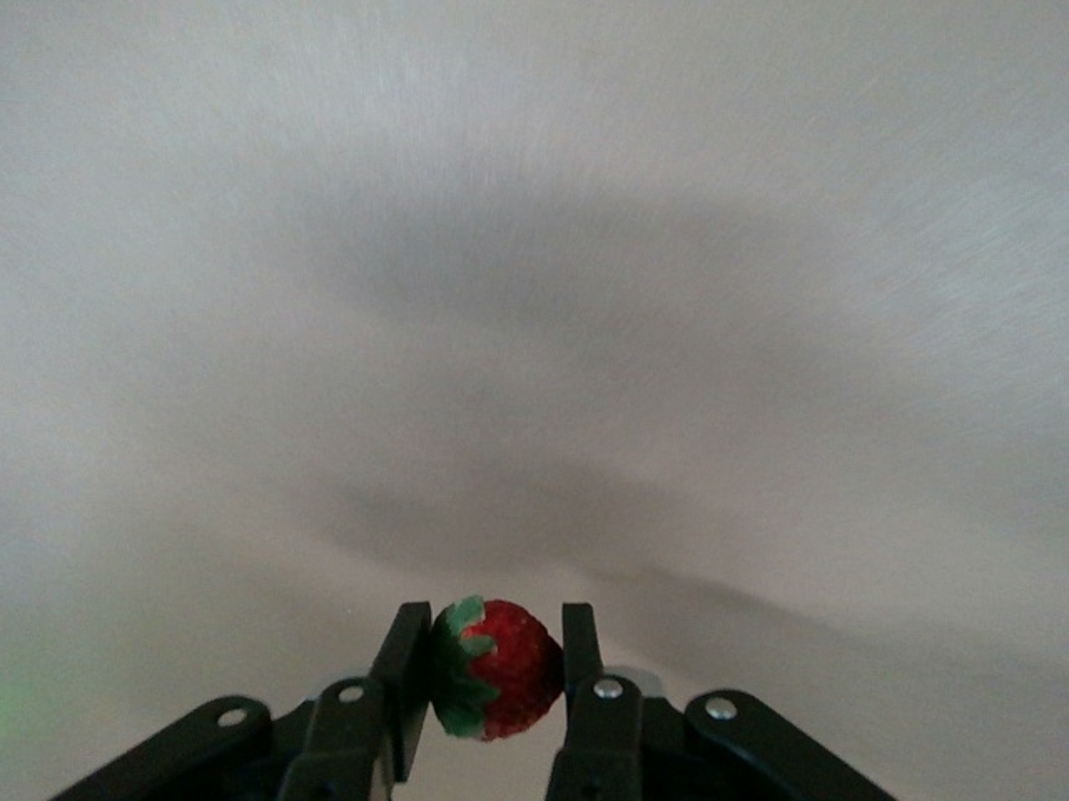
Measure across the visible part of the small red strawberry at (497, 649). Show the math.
True span ~ 2.9 cm
Edges: (495, 738), (499, 600)
Apparent span = sqrt((499 - 495)**2 + (738 - 600)**2) = 138 px
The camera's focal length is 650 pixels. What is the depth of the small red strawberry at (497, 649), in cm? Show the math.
Depth = focal length * true span / apparent span = 650 * 2.9 / 138 = 13.7 cm
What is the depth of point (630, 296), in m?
0.18
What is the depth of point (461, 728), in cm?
13.8
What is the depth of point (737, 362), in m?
0.18
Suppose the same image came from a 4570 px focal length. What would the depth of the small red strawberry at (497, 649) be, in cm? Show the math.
Depth = focal length * true span / apparent span = 4570 * 2.9 / 138 = 96.0 cm
